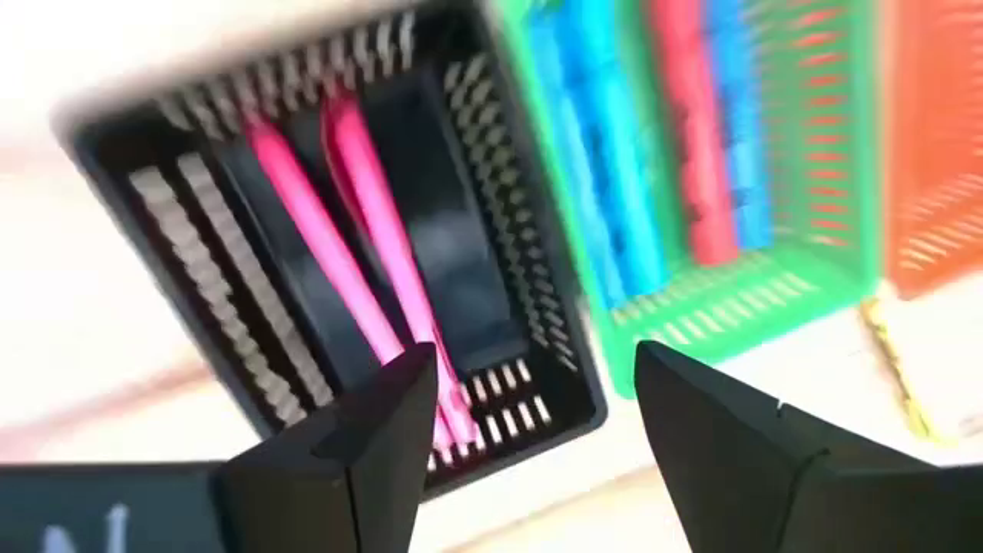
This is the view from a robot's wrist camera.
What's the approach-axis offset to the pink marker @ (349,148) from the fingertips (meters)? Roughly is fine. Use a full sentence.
The gripper's remaining advance to be level with the pink marker @ (349,148) is 0.08 m.
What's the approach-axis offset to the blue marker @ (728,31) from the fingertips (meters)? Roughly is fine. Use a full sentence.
The gripper's remaining advance to be level with the blue marker @ (728,31) is 0.11 m.
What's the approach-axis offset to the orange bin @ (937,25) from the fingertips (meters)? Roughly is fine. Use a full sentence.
The gripper's remaining advance to be level with the orange bin @ (937,25) is 0.15 m.
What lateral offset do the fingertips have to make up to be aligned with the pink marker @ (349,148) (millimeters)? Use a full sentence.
The lateral move that lines the hand up with the pink marker @ (349,148) is 61 mm to the left.
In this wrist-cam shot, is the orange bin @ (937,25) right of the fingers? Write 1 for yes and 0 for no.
1
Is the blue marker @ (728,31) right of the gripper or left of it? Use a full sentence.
Relative to the gripper, the blue marker @ (728,31) is on the right.
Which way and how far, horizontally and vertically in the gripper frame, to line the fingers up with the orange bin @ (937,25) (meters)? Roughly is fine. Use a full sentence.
The alignment correction needed for the orange bin @ (937,25) in the tool frame is 0.19 m to the right and 0.09 m up.
